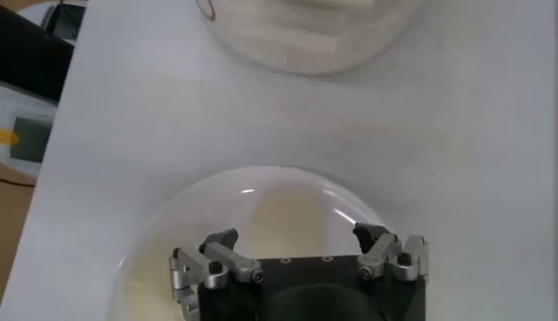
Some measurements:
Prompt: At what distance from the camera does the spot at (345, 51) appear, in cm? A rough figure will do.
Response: Approx. 29 centimetres

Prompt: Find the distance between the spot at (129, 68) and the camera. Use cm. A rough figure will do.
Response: Approx. 34 centimetres

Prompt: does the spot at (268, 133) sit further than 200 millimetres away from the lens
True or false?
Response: True

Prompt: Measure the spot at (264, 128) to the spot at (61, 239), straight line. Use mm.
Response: Approx. 251 millimetres

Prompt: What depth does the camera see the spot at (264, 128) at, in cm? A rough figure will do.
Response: Approx. 34 centimetres

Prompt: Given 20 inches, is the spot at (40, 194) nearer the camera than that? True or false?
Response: True

